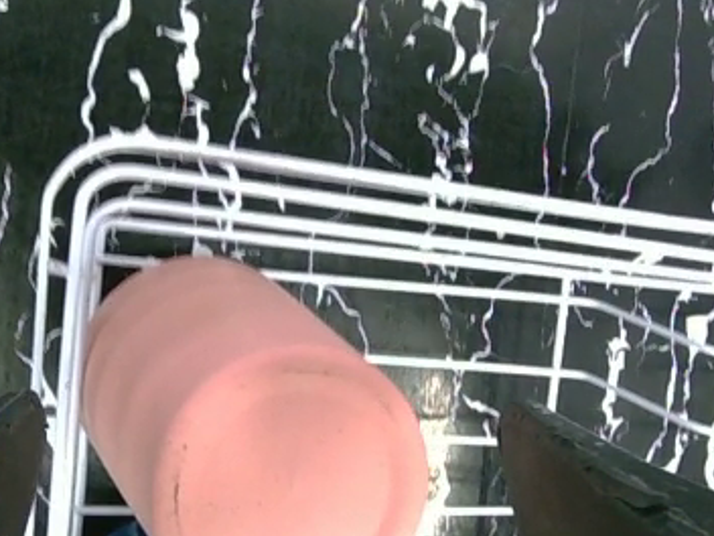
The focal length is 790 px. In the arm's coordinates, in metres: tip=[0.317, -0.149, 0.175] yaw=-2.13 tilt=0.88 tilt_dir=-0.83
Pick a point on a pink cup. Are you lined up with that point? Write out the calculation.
Pink cup: pixel (252, 437)
Where the gripper would land if lowered straight down: (261, 407)
Error right in the picture: about -0.002 m
Error up in the picture: about -0.006 m
Picture right, in the arm's axes = (cos(yaw), sin(yaw)) = (cos(-2.13), sin(-2.13)) = (-0.531, -0.848)
Picture up, in the arm's axes = (-sin(yaw), cos(yaw)) = (0.848, -0.531)
Move = error right * picture right + error up * picture up = -0.002 * (-0.531, -0.848) + (-0.006) * (0.848, -0.531) = (-0.004, 0.005) m
New position = tip + move = (0.317, -0.149) + (-0.004, 0.005) = (0.313, -0.144) m
Length of the move = sqrt((-0.004)^2 + 0.005^2) = 0.006 m
Lined up (within 0.02 m)? 0.006 < 0.02, so yes
